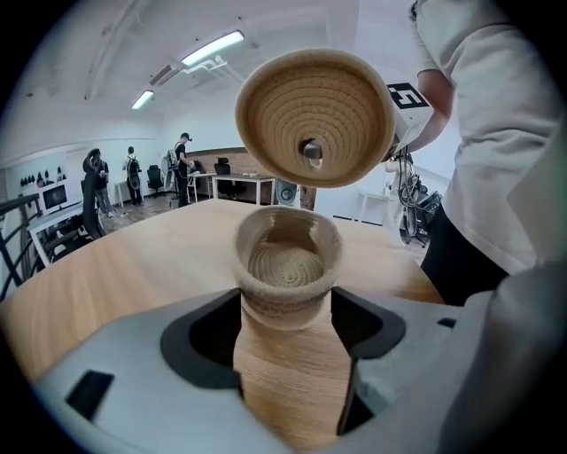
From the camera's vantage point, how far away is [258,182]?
2.321 m

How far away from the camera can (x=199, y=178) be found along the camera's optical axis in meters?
3.536

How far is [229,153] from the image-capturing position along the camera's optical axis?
305.7 cm

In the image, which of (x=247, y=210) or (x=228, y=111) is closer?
(x=247, y=210)

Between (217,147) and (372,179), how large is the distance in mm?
3835

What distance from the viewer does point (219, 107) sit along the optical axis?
255.1 cm

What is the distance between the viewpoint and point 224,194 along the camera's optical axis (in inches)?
127.50

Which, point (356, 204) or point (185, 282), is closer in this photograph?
point (185, 282)

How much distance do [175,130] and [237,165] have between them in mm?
2773

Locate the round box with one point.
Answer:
(286,267)

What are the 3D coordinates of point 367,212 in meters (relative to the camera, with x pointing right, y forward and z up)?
(1.804, 2.706, 0.275)

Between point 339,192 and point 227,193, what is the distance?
8.850 ft

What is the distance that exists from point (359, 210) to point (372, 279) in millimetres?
2946

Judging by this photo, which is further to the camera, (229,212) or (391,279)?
(229,212)

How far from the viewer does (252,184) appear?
125.83 inches

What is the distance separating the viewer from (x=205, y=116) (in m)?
2.714

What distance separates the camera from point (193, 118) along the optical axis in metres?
2.776

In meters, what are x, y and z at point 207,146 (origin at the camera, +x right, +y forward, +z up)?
(-2.159, 3.080, 2.155)
